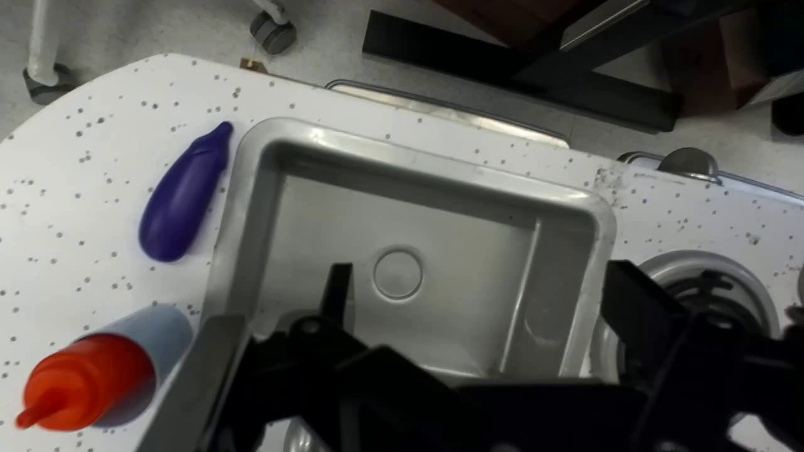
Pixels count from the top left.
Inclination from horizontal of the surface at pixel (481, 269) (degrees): 3
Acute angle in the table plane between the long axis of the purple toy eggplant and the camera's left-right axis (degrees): 66
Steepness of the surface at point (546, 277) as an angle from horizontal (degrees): 70
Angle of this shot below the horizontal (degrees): 81
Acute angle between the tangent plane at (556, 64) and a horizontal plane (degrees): 88
